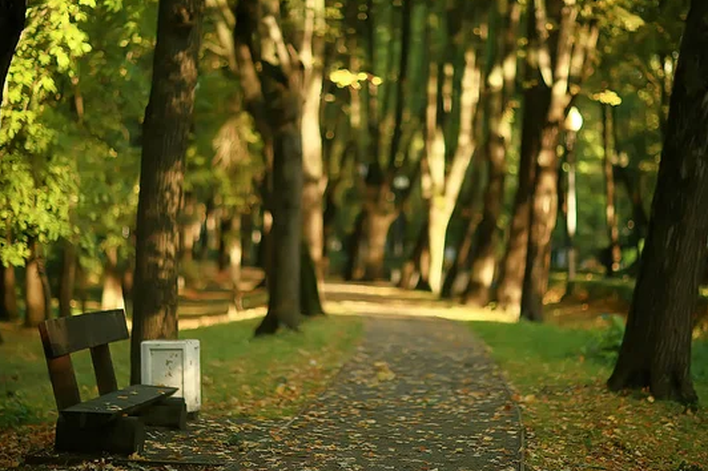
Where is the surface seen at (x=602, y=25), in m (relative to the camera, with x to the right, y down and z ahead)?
(4.90, -4.14, 23.46)

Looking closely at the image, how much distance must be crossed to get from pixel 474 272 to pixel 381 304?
9.51ft

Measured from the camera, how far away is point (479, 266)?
33.1 meters

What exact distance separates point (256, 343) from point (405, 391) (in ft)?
20.6

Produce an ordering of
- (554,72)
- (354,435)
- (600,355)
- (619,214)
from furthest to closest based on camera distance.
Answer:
(619,214) → (554,72) → (600,355) → (354,435)

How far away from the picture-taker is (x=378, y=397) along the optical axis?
13656 mm

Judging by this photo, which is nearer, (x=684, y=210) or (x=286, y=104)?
(x=684, y=210)

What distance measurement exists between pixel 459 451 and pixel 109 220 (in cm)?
1379

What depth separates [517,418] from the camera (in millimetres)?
11983

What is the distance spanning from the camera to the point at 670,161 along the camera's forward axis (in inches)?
526

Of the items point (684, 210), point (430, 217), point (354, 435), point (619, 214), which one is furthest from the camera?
point (619, 214)

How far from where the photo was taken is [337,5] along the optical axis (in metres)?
26.7

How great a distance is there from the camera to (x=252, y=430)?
11062 millimetres

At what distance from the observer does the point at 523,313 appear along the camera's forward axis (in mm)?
26945

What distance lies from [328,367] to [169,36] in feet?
19.4

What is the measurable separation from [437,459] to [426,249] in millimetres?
32989

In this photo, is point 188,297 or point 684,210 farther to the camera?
point 188,297

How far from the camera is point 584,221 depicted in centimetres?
6201

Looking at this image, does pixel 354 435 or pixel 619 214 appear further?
pixel 619 214

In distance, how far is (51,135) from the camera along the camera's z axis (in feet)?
51.1

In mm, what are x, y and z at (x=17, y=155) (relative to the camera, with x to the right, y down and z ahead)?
(-4378, -1049, 15544)

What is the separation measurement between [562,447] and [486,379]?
17.3ft

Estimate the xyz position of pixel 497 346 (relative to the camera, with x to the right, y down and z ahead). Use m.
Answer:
(2.47, 1.91, 20.53)
